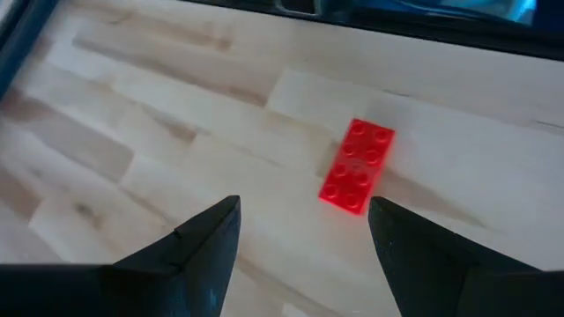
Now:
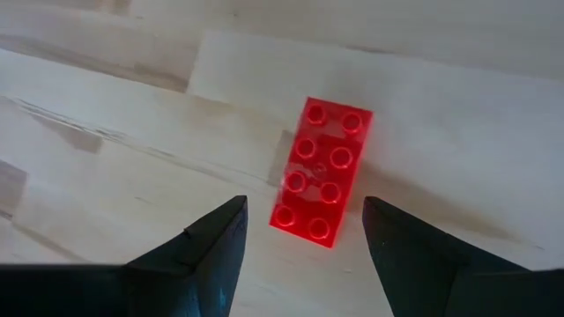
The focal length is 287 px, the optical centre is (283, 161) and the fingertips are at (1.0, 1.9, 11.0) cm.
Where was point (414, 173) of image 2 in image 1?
[420, 176]
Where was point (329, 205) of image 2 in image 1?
[361, 186]
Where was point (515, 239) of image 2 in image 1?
[485, 225]
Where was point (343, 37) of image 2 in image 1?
[381, 83]
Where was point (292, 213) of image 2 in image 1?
[335, 189]
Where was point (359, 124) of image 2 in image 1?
[386, 137]
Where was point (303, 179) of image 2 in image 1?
[346, 168]
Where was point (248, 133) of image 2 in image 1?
[306, 139]
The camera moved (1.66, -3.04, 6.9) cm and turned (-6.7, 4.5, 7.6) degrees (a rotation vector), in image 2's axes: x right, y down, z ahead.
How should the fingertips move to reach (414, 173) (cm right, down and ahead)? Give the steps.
Same point in image 1: (420, 176)
Lens distortion: small
Without the rotation = (420, 176) rotated by (6.7, -4.5, -7.6) degrees = (392, 126)
Shift in y = 126 − 173 = -47 px
Pixels from centre = 126 − 161 = -35 px
Depth = (focal length × move down − pixels from centre × move ahead) / shift = (287 × (-3.04) − (-35) × 6.9) / (-47) = (-872.48 − (-241.5)) / (-47) = -630.98 / (-47) = 13.4 cm
Right of the camera = (x − centre x) × depth / focal length = (414 − 283) × 13.4 / 287 = 6.1 cm
Down from the camera = (y − centre y) × depth / focal length = (173 − 161) × 13.4 / 287 = 0.6 cm
From the fingertips = (right, down, depth) − fingertips = (6.1, 0.6, 13.4) − (1.0, 1.9, 11.0) = (5.1, -1.3, 2.4) cm
Between the fingers? no
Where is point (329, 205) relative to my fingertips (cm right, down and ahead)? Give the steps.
Same point in image 1: (361, 186)
Lens distortion: small
Without the rotation = (361, 186) rotated by (6.7, -4.5, -7.6) degrees = (338, 143)
Shift in y = 143 − 205 = -62 px
Pixels from centre = 143 − 161 = -18 px
Depth = (focal length × move down − pixels from centre × move ahead) / shift = (287 × (-3.04) − (-18) × 6.9) / (-62) = (-872.48 − (-124.2)) / (-62) = -748.28 / (-62) = 12.1 cm
Right of the camera = (x − centre x) × depth / focal length = (329 − 283) × 12.1 / 287 = 1.9 cm
Down from the camera = (y − centre y) × depth / focal length = (205 − 161) × 12.1 / 287 = 1.9 cm
From the fingertips = (right, down, depth) − fingertips = (1.9, 1.9, 12.1) − (1.0, 1.9, 11.0) = (0.9, 0.0, 1.1) cm
Between the fingers? maybe
